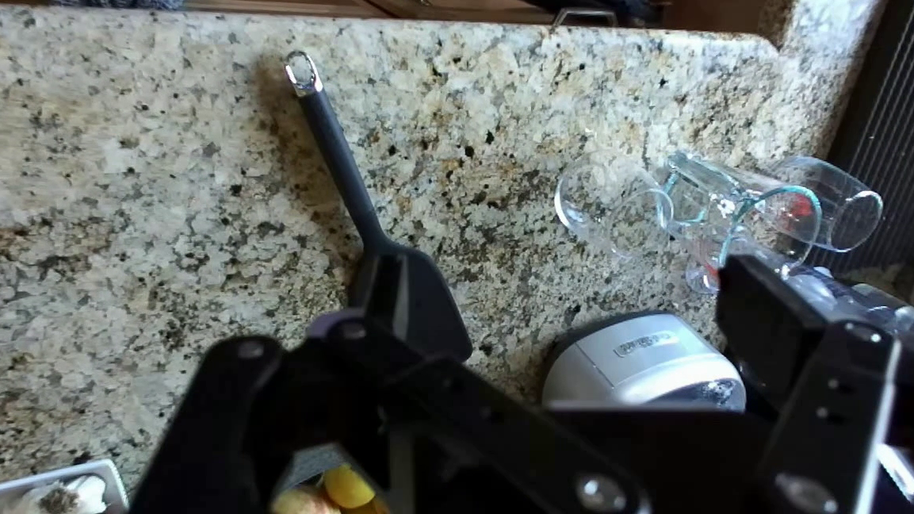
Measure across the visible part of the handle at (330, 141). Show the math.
Physical span ≈ 16.8 cm
Endpoints: (293, 52), (373, 241)
Span in the image = √((373 − 293)² + (241 − 52)²) = 205 px
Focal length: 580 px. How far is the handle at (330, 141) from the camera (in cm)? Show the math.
Distance from the camera = focal length × physical span ÷ span in the image = 580 × 16.8 ÷ 205 = 47.5 cm
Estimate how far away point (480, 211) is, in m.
0.55
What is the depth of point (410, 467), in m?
0.10
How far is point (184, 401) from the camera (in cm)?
9.5
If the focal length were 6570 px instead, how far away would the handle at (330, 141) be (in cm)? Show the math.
Distance from the camera = focal length × physical span ÷ span in the image = 6570 × 16.8 ÷ 205 = 538.4 cm
